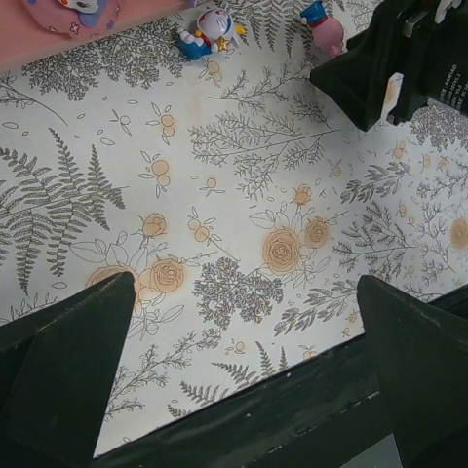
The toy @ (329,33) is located 11 inches from the end effector's fingertips.
